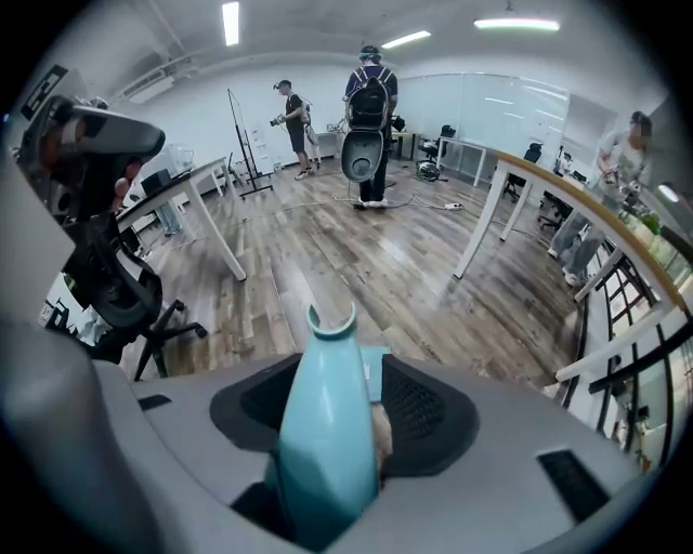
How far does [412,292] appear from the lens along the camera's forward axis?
0.906m

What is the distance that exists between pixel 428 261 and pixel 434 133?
14.161 ft

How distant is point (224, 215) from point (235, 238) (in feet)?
3.045

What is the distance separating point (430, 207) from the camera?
65.18 inches

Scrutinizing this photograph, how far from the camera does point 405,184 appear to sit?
7.306 feet

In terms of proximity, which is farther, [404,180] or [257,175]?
[257,175]

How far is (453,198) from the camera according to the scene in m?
1.852

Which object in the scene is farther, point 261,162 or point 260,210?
point 261,162

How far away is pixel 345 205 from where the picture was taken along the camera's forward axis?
5.804ft

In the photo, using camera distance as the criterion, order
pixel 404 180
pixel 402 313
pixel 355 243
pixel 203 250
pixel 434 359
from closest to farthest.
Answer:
pixel 434 359 → pixel 402 313 → pixel 355 243 → pixel 203 250 → pixel 404 180

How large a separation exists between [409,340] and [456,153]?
4.549m

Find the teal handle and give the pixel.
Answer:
(322, 433)

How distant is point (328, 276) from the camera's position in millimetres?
1040

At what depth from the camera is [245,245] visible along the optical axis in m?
1.385

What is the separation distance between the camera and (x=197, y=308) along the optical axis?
35.89 inches

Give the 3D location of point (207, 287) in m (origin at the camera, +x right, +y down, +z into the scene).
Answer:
(-1.055, 0.093, 1.048)

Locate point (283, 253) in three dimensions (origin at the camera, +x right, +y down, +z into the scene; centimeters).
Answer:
(-47.8, -17.1, 123.9)

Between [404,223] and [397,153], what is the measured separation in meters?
4.223
